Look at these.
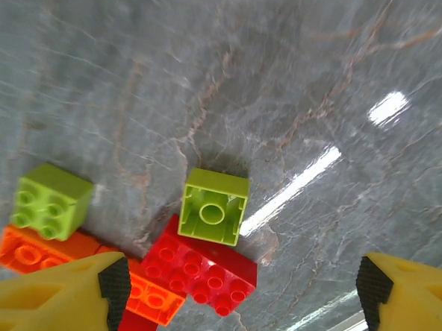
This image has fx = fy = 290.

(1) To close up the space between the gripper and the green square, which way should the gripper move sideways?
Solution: left
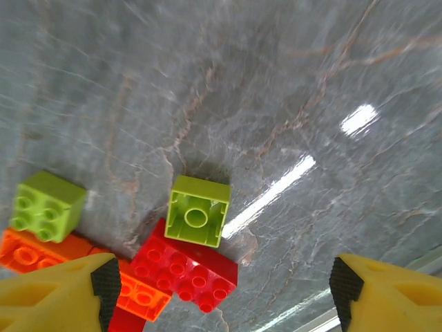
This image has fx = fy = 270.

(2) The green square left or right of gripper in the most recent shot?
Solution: left
